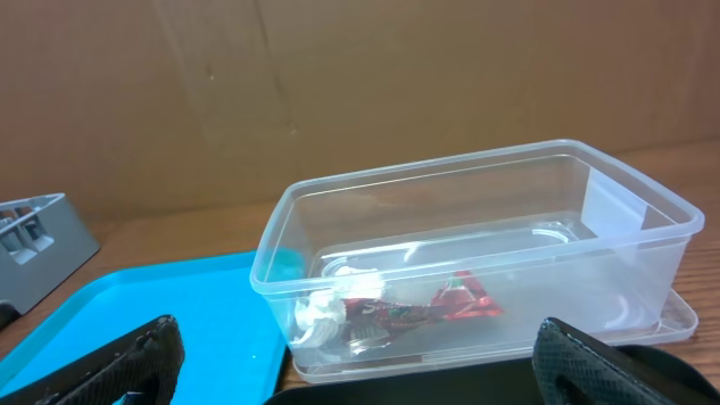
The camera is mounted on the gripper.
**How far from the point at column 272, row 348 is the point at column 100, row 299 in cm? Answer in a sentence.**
The straight-line distance between the point at column 100, row 299 and the point at column 272, row 348 is 28.1 cm.

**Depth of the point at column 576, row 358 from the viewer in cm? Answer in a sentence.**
The depth of the point at column 576, row 358 is 7.8 cm.

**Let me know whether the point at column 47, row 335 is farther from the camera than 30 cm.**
Yes

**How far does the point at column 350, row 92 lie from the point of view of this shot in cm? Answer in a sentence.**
The point at column 350, row 92 appears at a camera distance of 57.4 cm.

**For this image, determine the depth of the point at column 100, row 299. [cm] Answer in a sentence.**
Looking through the camera, the point at column 100, row 299 is about 46.8 cm away.

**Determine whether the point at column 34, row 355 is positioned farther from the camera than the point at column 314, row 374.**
Yes

